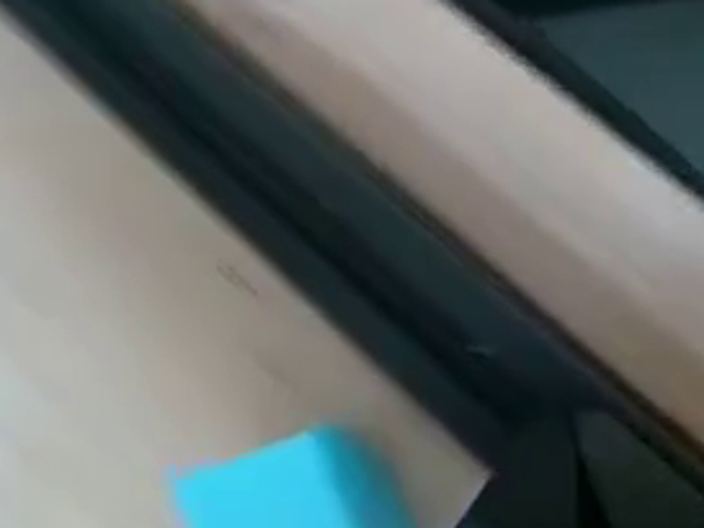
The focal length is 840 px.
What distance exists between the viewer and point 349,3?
14.1 centimetres

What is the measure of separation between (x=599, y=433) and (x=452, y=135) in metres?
0.055

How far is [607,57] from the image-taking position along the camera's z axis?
0.912 meters

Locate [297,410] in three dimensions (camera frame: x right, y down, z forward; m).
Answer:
(-0.009, 0.026, 0.148)

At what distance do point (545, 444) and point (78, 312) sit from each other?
0.354 feet

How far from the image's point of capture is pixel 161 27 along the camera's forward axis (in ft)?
0.474

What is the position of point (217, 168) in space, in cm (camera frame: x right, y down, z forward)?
(-2.0, -1.5, 13.9)

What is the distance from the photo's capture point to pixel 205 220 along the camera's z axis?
6.21 inches

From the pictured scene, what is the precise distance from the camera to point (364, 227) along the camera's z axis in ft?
0.417

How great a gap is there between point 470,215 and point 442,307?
0.015 metres

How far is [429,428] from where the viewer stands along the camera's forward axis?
137mm

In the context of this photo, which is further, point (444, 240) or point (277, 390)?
point (277, 390)

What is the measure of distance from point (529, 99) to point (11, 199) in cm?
10.7

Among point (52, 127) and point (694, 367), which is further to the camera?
point (52, 127)

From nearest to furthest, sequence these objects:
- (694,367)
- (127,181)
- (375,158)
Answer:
(694,367) → (375,158) → (127,181)

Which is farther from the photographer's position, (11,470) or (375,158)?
(11,470)

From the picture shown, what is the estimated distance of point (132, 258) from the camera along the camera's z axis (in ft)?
0.540

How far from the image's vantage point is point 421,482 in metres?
0.137

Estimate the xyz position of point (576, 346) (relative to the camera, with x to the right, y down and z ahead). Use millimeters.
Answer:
(32, 12, 117)

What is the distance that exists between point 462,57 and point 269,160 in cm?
3.5

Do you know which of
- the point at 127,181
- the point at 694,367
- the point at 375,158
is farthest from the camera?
the point at 127,181

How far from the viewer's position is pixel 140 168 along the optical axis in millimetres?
164

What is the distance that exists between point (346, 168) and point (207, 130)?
2.6 centimetres
